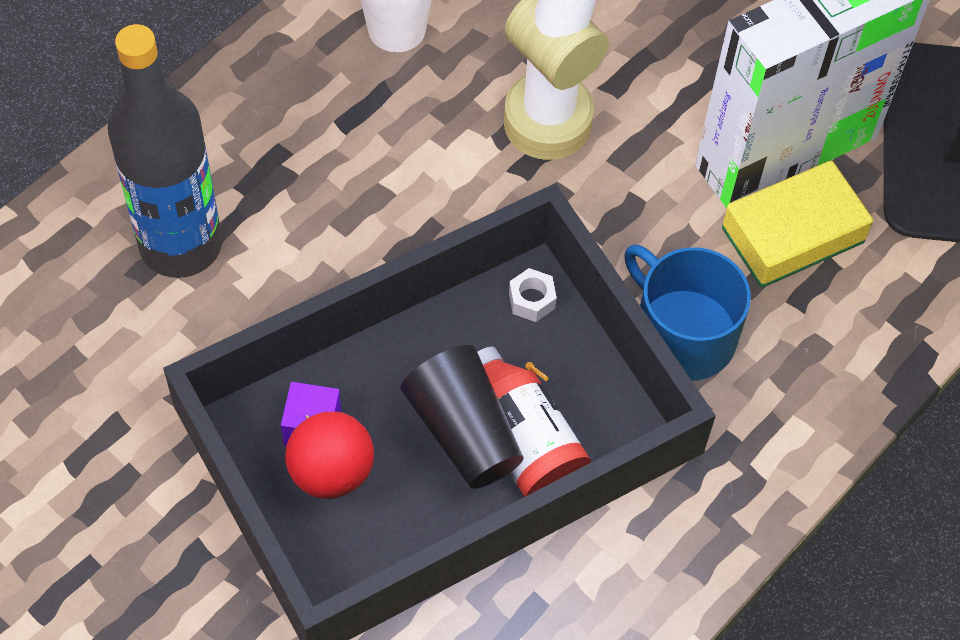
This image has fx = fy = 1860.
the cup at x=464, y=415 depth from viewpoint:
1.50 m
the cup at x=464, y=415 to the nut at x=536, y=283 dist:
0.21 m
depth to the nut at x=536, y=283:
1.66 m
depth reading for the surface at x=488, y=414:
1.50 m
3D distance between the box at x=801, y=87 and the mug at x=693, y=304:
0.22 m
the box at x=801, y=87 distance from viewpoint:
1.59 m
